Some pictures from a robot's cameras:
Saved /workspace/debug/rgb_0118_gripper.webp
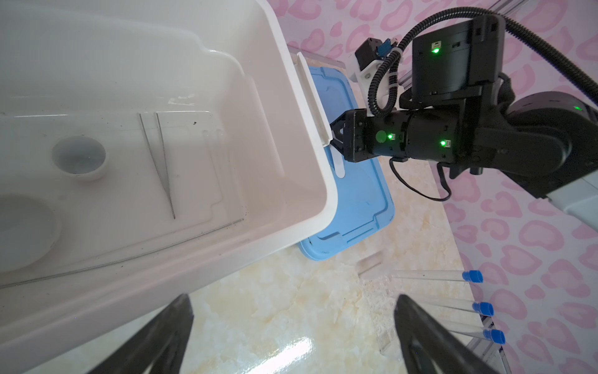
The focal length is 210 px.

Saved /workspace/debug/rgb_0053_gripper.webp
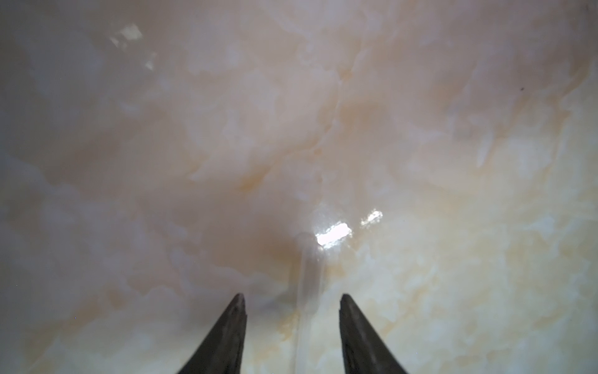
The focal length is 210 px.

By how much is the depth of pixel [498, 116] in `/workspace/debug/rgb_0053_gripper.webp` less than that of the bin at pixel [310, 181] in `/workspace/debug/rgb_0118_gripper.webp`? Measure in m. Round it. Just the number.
0.09
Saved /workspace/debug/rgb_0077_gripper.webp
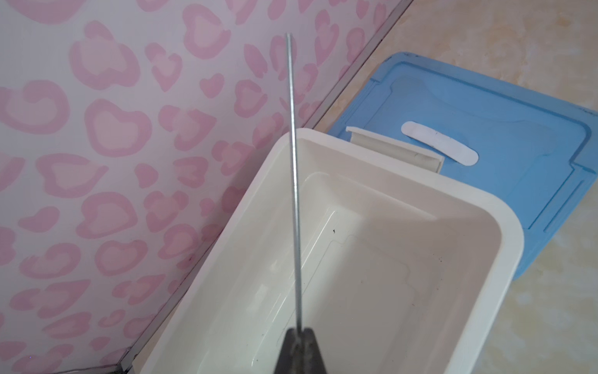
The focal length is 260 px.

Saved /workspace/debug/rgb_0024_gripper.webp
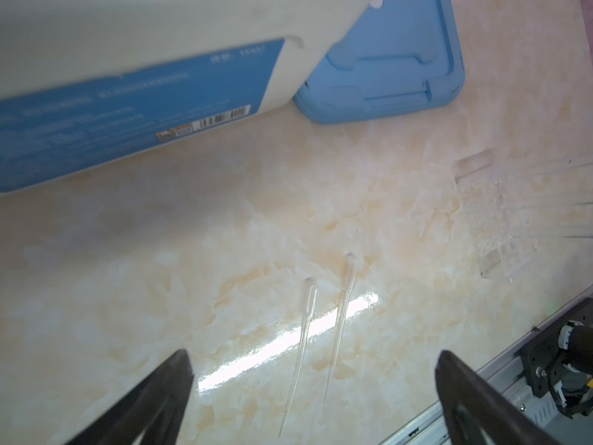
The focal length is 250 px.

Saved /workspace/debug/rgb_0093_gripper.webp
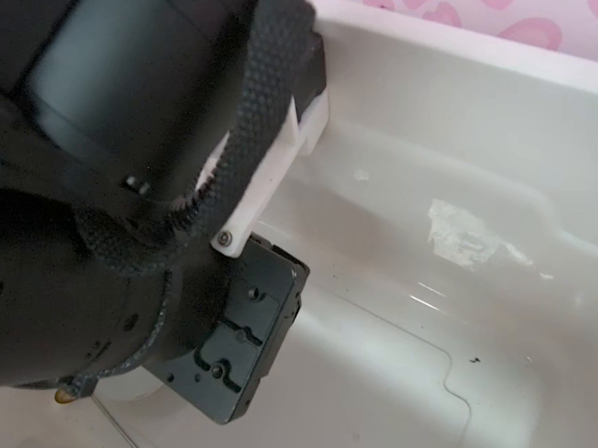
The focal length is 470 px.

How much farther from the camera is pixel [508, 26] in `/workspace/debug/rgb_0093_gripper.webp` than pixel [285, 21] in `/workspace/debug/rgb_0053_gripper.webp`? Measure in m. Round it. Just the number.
0.29
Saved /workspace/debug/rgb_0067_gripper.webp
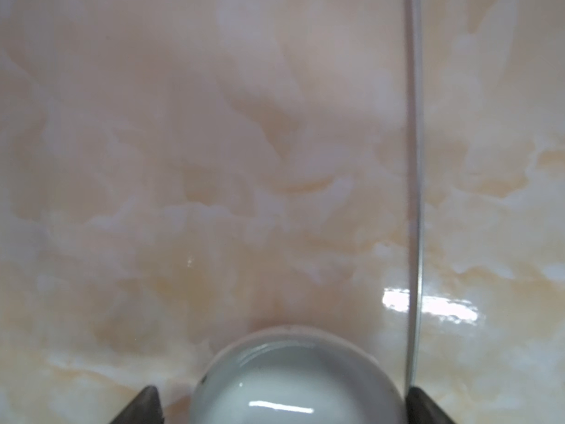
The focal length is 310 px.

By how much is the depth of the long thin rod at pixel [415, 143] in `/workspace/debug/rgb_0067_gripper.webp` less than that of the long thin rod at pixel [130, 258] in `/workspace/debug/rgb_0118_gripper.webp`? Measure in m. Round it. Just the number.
0.15
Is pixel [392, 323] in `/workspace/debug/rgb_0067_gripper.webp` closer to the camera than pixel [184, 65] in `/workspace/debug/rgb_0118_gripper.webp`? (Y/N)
Y.
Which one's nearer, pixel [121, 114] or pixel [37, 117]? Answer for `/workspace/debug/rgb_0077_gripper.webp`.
pixel [37, 117]
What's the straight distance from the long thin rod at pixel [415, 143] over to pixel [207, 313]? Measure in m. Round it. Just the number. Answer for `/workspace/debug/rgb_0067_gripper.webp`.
0.08
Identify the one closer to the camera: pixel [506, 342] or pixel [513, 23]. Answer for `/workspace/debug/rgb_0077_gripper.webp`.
pixel [506, 342]
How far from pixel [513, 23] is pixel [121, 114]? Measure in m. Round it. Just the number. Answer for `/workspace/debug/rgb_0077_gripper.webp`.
0.60
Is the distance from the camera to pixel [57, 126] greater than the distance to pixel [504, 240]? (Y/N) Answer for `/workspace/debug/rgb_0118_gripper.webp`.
N.
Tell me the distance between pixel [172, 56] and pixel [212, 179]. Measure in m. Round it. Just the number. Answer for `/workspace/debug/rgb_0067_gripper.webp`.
0.03
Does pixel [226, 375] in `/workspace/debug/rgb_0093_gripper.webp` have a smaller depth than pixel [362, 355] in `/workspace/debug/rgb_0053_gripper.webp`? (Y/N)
N.
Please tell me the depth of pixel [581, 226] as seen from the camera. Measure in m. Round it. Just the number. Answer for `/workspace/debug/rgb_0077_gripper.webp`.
0.30
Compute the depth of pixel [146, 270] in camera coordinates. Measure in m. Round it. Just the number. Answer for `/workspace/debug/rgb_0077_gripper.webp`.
0.46
